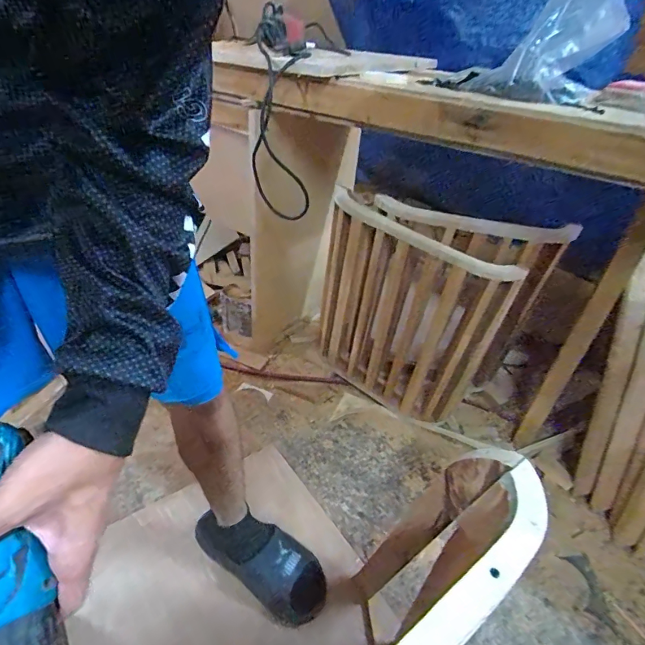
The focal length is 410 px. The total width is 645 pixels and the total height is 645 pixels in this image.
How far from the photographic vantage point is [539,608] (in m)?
0.790

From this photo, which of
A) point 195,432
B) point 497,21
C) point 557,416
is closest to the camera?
point 195,432

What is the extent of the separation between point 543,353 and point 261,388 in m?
0.825

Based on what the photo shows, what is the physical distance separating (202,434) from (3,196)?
413mm

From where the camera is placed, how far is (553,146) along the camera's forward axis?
713mm

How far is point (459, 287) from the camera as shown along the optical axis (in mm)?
876

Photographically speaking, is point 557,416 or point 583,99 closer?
point 583,99

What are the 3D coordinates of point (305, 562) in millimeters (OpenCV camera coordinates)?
(-32, 446, 766)

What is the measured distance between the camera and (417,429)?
1.155 m

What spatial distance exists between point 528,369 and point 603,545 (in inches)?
19.53

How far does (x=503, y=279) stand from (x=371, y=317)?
35.9cm

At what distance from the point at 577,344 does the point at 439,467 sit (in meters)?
0.482

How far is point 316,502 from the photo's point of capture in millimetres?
921

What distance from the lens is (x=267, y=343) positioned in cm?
136.4

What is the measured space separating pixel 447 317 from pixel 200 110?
0.786 m

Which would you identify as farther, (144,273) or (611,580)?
(611,580)

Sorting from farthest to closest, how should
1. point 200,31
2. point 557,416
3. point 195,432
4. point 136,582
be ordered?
point 557,416, point 136,582, point 195,432, point 200,31

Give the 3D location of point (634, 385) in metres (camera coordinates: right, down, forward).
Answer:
(0.665, 0.134, 0.879)

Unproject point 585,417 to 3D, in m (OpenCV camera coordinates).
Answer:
(0.669, 0.240, 1.047)

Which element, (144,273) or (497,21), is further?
(497,21)

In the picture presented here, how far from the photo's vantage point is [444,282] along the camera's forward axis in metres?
0.882

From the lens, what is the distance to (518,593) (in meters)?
0.805

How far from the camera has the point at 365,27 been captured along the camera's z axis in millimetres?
2098
